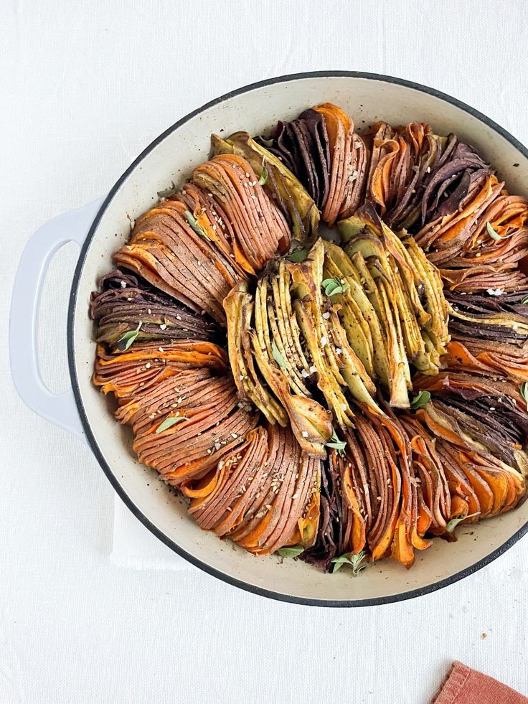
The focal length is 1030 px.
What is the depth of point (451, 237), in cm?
59.6
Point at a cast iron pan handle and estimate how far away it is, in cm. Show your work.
Position in the image: (31, 316)
Endpoints: (35, 411), (54, 217)
Size in pixels = sqrt((54 - 35)**2 + (411 - 217)**2) = 195 px
Actual size ~ 11.0 cm
Depth = focal length * actual size / size in pixels = 1030 * 11.0 / 195 = 58.1 cm
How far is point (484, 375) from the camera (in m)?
0.592
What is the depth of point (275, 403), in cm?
59.3
